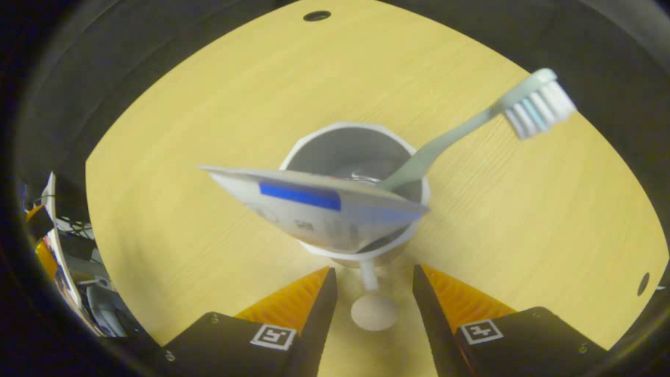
[request] So how far away from us is the surface at (323, 109) in this picture? Answer in cm.
[reply] 31.0 cm
[request] So how far away from us is the surface at (267, 310) in this picture? Answer in cm.
[reply] 9.7 cm
[request] So how far away from us is the surface at (317, 71) in this picture? Answer in cm.
[reply] 34.4 cm
[request] So how far away from us is the surface at (547, 155) in this picture? Answer in cm.
[reply] 23.6 cm
[request] So how far away from us is the surface at (340, 335) in this picture? Answer in cm.
[reply] 20.7 cm
